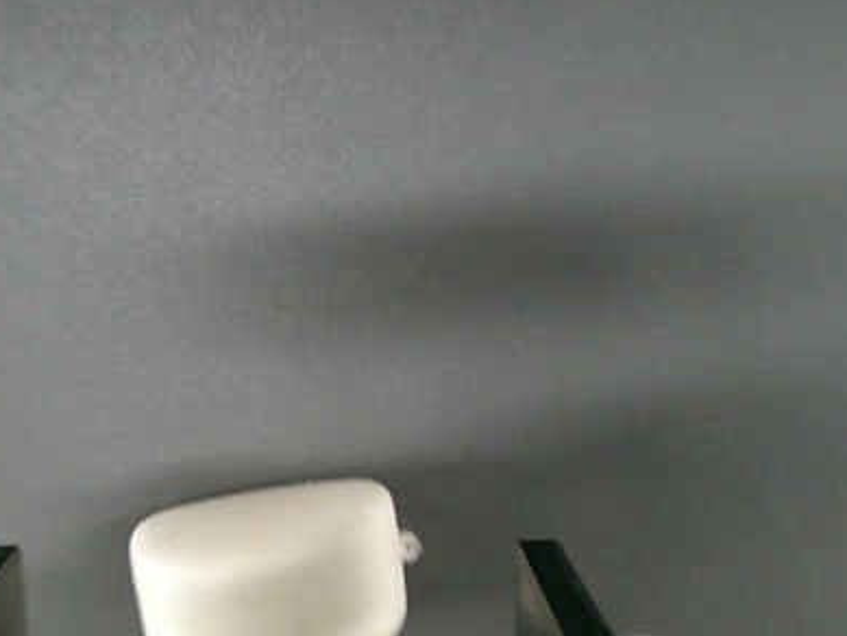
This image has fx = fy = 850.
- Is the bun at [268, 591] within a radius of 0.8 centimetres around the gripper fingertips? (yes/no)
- no
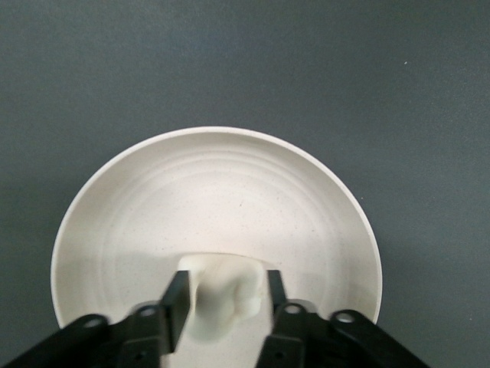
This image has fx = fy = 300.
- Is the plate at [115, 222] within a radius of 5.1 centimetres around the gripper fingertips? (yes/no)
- no
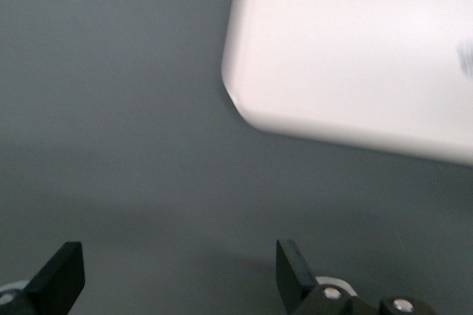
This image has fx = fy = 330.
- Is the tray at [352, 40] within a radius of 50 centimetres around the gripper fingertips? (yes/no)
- yes
